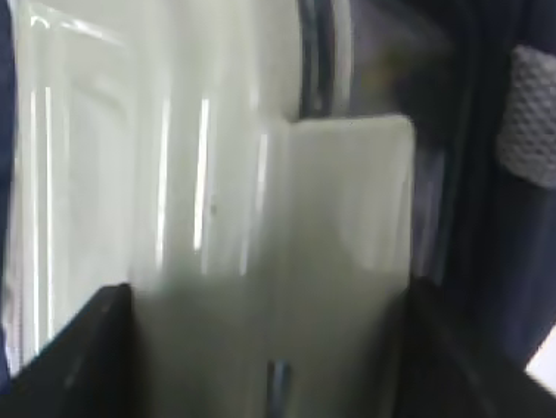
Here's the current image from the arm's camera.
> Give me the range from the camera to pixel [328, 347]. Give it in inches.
3.9 in
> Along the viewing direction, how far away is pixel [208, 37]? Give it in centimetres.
9.0 cm
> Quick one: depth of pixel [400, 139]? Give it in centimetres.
9.6 cm
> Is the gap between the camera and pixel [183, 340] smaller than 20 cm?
yes
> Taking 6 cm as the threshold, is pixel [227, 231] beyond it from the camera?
yes
